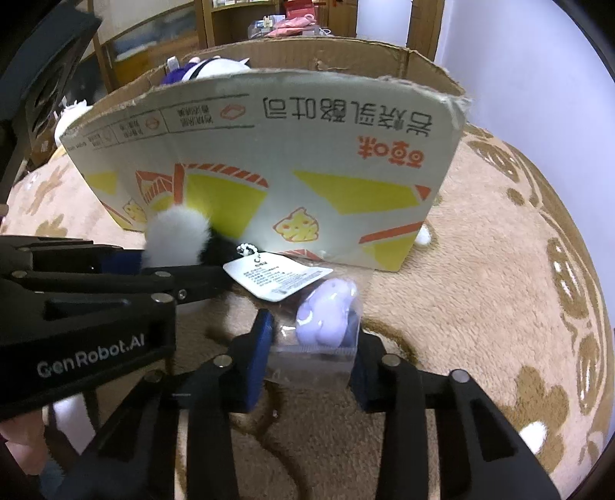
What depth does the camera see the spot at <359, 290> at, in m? It's roughly 0.137 metres from the lens.
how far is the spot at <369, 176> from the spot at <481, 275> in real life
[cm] That's roughly 12.1 centimetres.
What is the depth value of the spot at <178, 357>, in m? 0.116 metres or so.
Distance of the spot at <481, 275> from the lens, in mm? 135 millimetres or so.
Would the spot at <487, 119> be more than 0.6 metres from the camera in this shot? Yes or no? Yes.
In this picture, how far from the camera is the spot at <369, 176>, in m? Looks like 0.085 metres.
